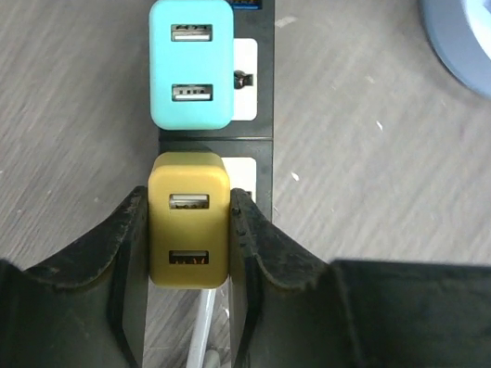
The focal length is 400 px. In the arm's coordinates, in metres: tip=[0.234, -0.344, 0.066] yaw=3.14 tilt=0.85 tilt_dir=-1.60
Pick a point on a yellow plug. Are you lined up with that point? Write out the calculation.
Yellow plug: pixel (189, 238)
Where the gripper would land if lowered straight down: (186, 196)
Error right in the picture ~ 0.000 m
Error up in the picture ~ -0.010 m
Picture right, in the arm's axes = (cos(yaw), sin(yaw)) = (cos(3.14), sin(3.14)) = (-1.000, 0.002)
Picture up, in the arm's axes = (-sin(yaw), cos(yaw)) = (-0.002, -1.000)
Move = error right * picture right + error up * picture up = 0.000 * (-1.000, 0.002) + (-0.010) * (-0.002, -1.000) = (0.000, 0.010) m
New position = tip + move = (0.234, -0.344) + (0.000, 0.010) = (0.234, -0.334) m
Distance to move = sqrt(0.000**2 + 0.010**2) = 0.010 m
Lined up (within 0.02 m)? 0.010 < 0.02, so yes
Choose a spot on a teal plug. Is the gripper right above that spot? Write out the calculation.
Teal plug: pixel (191, 76)
Where the gripper would land if lowered straight down: (186, 196)
Error right in the picture ~ 0.001 m
Error up in the picture ~ 0.040 m
Picture right, in the arm's axes = (cos(yaw), sin(yaw)) = (cos(3.14), sin(3.14)) = (-1.000, 0.002)
Picture up, in the arm's axes = (-sin(yaw), cos(yaw)) = (-0.002, -1.000)
Move = error right * picture right + error up * picture up = 0.001 * (-1.000, 0.002) + 0.040 * (-0.002, -1.000) = (-0.001, -0.040) m
New position = tip + move = (0.234, -0.344) + (-0.001, -0.040) = (0.233, -0.384) m
Distance to move = sqrt((-0.001)**2 + (-0.040)**2) = 0.040 m
Lined up (within 0.02 m)? 0.040 >= 0.02, so no
